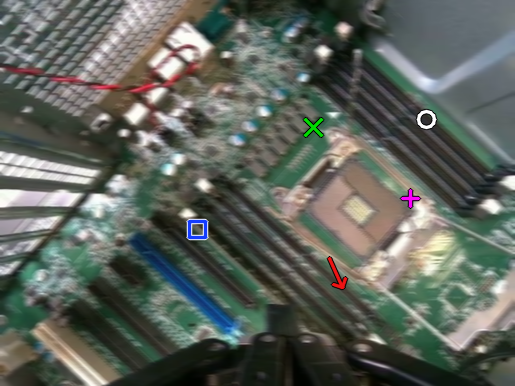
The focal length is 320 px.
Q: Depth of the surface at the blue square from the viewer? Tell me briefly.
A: About 21cm from the camera.
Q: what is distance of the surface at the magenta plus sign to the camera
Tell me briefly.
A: Roughly 22cm.
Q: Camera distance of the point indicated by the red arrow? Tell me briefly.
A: 21cm from the camera.
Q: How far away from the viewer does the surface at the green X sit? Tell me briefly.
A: 22cm or so.
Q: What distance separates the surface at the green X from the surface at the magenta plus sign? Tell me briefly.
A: About 8cm.
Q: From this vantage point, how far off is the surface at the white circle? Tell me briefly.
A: Around 21cm.
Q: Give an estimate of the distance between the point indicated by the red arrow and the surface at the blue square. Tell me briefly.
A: Straight line: 10cm.
